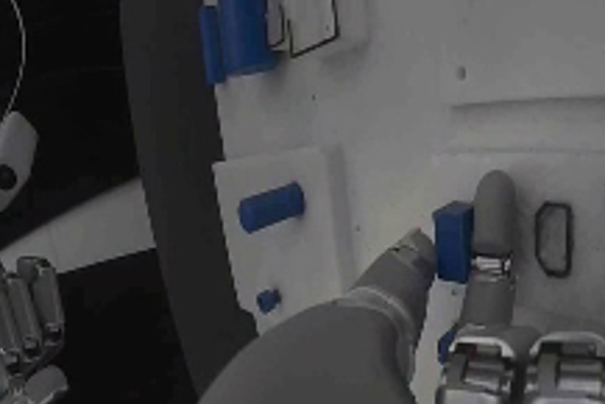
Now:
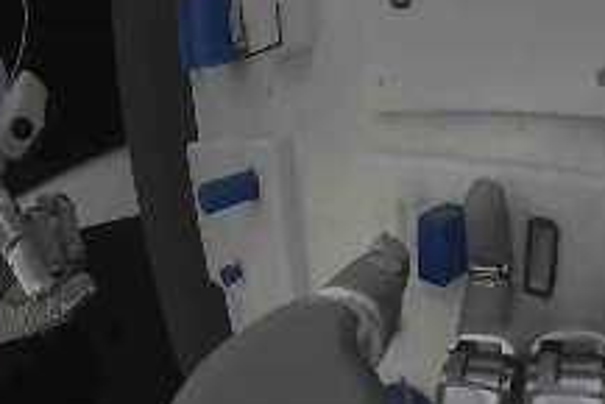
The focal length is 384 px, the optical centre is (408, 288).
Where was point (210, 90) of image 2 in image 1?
[240, 103]
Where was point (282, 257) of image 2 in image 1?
[333, 278]
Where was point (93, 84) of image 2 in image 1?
[100, 120]
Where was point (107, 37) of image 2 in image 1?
[112, 72]
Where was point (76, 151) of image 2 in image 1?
[85, 188]
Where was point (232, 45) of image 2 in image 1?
[270, 49]
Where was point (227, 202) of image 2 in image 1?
[271, 218]
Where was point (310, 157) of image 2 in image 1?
[366, 164]
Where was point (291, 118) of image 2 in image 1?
[342, 123]
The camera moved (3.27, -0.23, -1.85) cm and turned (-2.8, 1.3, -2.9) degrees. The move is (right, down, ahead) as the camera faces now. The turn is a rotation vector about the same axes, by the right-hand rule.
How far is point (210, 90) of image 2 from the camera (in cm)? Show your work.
In image 1: (240, 103)
Lens distortion: too large to triangulate
Estimated depth: about 27.1 cm
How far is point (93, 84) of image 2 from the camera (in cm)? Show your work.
In image 1: (100, 120)
Lens distortion: too large to triangulate
Estimated depth: about 117.1 cm
